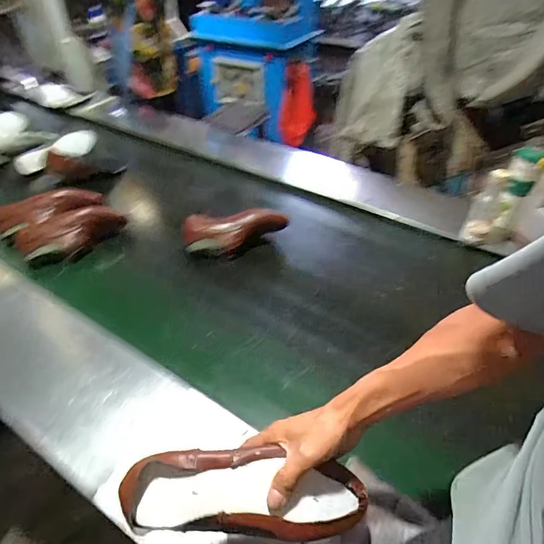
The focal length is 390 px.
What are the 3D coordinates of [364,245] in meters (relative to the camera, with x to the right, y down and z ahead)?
(0.269, -0.078, 1.146)

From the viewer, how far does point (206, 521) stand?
41.5 centimetres

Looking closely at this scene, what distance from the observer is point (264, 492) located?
0.436 metres

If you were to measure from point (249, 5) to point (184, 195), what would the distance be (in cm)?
154.0

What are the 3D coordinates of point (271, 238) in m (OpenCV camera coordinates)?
(-0.001, -0.095, 1.108)

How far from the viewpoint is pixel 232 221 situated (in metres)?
1.045

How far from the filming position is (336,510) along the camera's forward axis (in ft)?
1.493

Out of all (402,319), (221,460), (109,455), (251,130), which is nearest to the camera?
(221,460)

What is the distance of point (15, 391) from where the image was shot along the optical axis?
731 mm

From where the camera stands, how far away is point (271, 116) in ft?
8.621

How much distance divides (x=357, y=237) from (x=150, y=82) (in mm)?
1325

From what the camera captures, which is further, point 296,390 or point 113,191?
point 113,191

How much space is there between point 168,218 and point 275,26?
5.132 ft

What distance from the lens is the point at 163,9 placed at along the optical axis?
79.83 inches

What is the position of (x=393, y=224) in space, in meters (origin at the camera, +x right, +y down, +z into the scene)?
(0.361, -0.141, 1.166)

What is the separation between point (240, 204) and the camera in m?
1.331

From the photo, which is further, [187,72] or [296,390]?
[187,72]

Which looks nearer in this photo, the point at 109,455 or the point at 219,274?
the point at 109,455

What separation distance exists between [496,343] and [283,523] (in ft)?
0.998

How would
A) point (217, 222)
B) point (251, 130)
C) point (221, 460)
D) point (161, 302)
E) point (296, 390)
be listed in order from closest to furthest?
point (221, 460) → point (296, 390) → point (217, 222) → point (161, 302) → point (251, 130)

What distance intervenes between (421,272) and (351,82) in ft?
3.841

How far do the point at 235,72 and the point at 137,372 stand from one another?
6.802ft

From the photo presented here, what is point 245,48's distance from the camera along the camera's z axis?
2259mm
